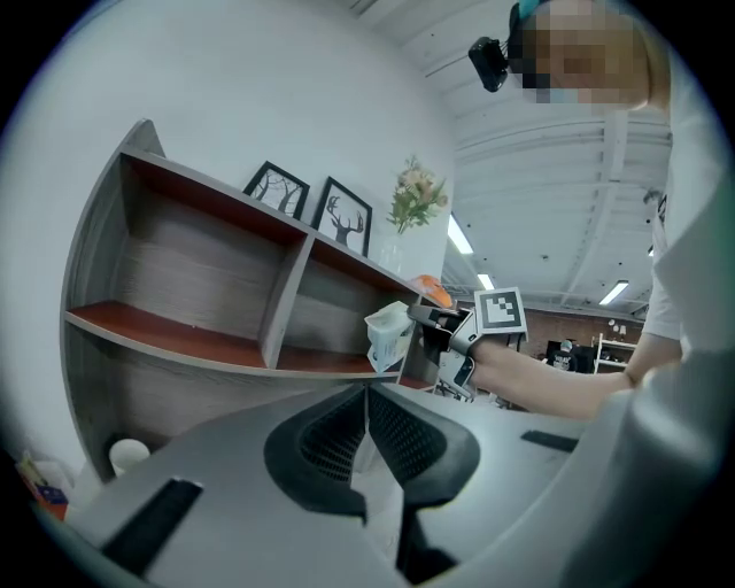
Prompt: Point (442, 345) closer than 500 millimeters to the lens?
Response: yes

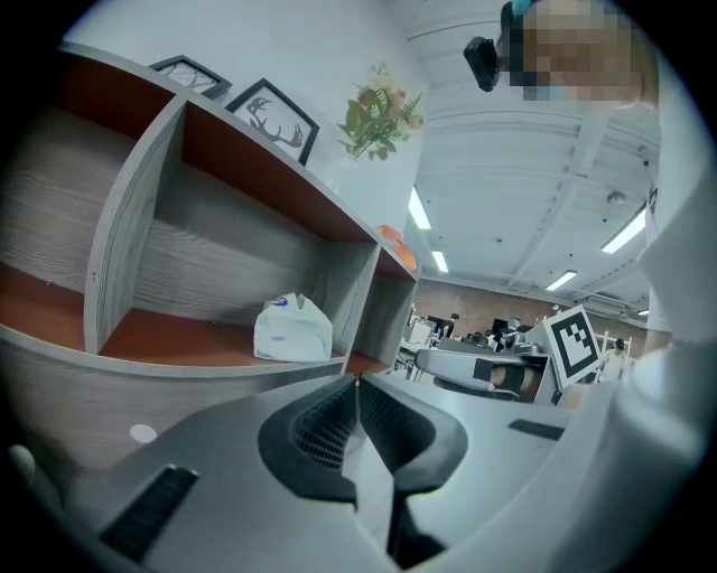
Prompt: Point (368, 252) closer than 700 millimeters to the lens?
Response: yes

